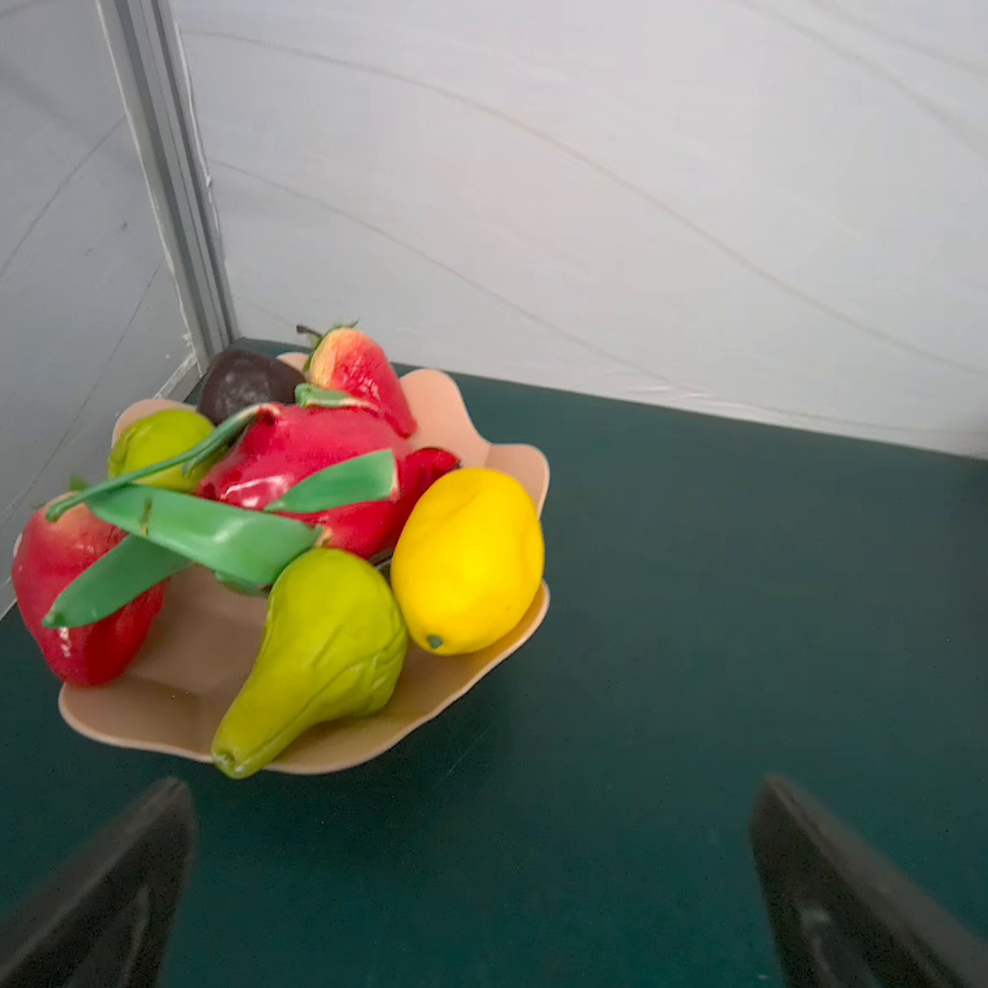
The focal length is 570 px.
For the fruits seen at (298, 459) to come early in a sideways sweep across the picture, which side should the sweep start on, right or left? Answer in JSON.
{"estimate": "left"}
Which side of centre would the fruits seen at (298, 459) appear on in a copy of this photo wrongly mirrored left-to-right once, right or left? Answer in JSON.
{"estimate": "right"}
